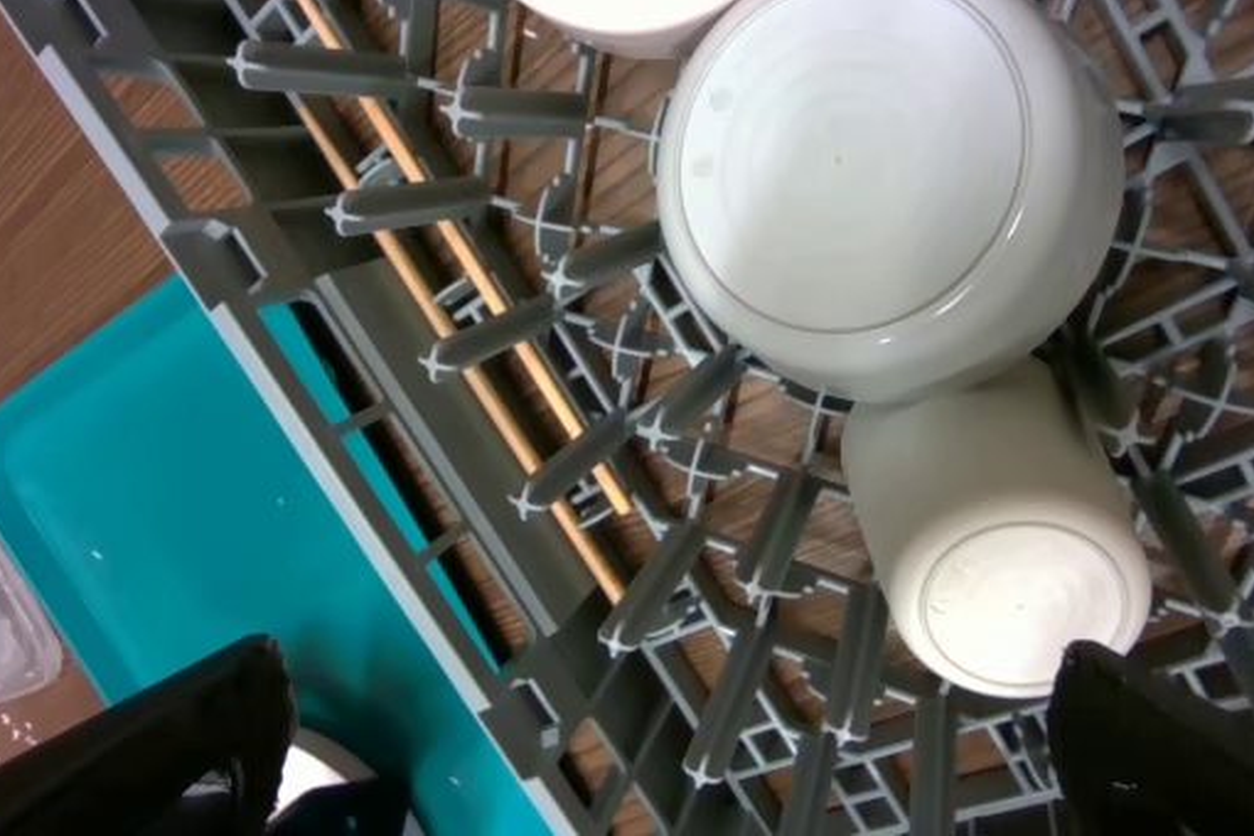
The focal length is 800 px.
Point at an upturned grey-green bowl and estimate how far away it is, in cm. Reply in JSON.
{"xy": [883, 163], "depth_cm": 17.1}
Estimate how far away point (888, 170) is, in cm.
17.1
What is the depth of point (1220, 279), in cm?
23.6
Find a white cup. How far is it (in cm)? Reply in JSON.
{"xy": [1006, 566], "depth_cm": 17.4}
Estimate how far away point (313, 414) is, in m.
0.260
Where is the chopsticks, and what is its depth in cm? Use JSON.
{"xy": [473, 266], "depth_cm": 29.8}
